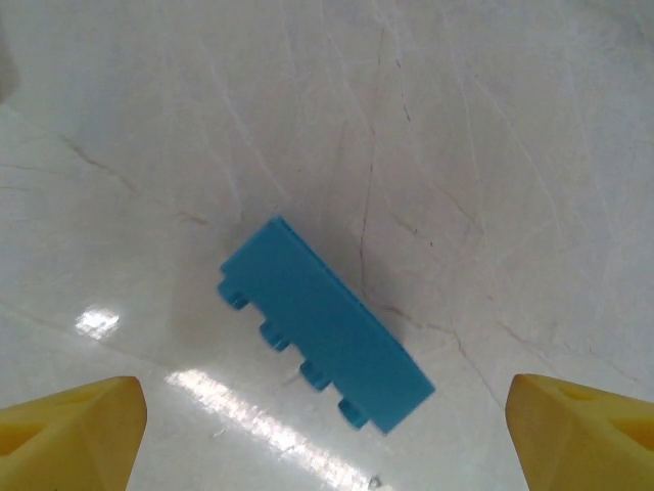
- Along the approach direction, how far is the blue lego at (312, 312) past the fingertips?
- approx. 0.7 inches
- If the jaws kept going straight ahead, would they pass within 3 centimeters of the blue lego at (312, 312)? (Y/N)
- Y
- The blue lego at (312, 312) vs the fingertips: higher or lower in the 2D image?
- higher
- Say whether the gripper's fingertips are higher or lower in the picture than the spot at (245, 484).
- higher
